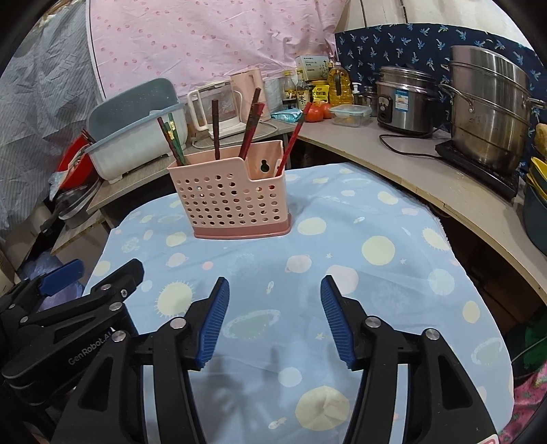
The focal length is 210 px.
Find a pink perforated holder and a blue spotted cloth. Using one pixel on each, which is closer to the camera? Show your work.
Pink perforated holder: pixel (230, 198), depth ≈ 32.4 cm
Blue spotted cloth: pixel (276, 381), depth ≈ 18.3 cm
Compare the depths: 18.3 < 32.4
Answer: blue spotted cloth
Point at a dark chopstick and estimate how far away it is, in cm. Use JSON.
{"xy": [213, 102], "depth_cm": 22.7}
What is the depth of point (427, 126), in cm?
56.5
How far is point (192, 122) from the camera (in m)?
0.722
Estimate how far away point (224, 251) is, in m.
0.351
